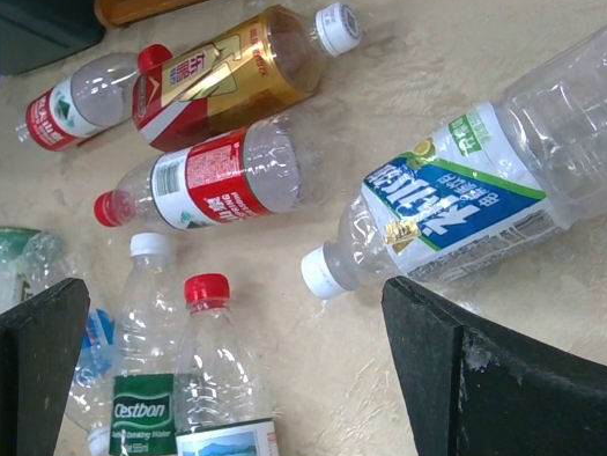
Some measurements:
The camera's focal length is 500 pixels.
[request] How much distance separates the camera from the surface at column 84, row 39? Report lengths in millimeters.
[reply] Approximately 555 millimeters.
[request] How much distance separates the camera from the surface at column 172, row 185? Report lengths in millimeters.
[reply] Approximately 349 millimeters.
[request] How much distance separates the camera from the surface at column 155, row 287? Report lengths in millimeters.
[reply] Approximately 376 millimeters.
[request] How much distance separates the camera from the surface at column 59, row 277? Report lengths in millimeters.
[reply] Approximately 473 millimeters.
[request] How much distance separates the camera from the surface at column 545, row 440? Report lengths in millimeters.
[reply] Approximately 76 millimeters.
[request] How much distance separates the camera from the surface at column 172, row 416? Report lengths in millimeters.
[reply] Approximately 340 millimeters.
